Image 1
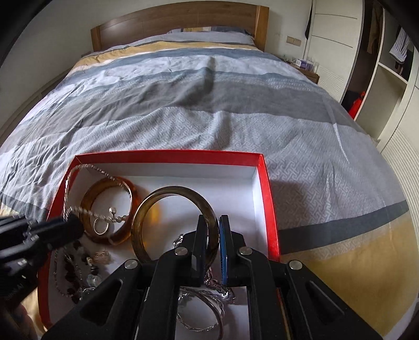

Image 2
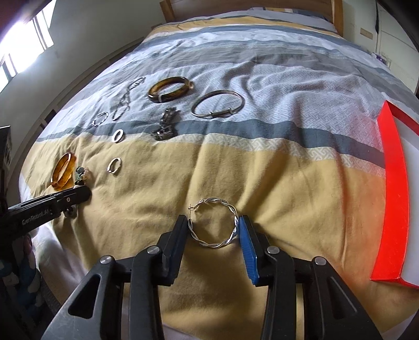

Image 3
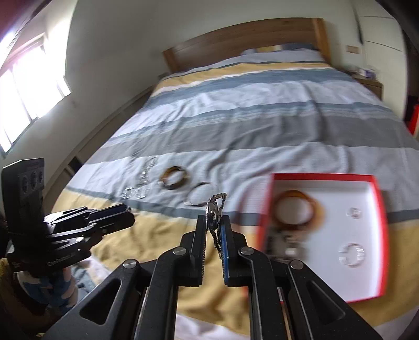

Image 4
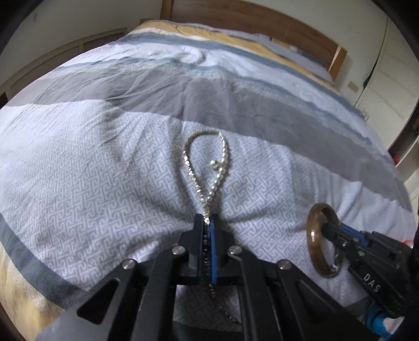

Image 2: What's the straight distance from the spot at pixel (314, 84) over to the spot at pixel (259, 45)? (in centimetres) About 26.9 cm.
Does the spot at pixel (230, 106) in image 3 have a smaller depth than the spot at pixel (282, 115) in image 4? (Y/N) N.
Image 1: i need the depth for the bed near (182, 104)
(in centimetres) About 23.4 cm.
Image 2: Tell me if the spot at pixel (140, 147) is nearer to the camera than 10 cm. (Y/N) N.
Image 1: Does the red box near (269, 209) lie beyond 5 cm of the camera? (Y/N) Y.
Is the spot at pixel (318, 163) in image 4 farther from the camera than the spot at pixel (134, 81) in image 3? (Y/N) N.
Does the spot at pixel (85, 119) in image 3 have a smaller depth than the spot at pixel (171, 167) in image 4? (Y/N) N.
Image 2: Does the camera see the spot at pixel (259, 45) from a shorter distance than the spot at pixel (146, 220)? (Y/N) N.
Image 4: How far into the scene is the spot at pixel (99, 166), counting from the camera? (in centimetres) About 10.9 cm.
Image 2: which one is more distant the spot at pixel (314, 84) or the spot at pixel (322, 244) The spot at pixel (314, 84).
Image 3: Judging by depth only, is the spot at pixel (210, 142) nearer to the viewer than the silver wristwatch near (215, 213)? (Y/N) N.
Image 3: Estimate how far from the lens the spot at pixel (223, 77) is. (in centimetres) About 108.1 cm.
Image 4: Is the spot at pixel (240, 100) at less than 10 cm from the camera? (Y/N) N.
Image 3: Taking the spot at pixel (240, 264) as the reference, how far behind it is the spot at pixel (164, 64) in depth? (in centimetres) About 157.9 cm.
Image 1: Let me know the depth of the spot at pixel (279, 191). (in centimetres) About 15.2 cm.
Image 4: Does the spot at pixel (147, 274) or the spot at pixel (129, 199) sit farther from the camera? The spot at pixel (129, 199).
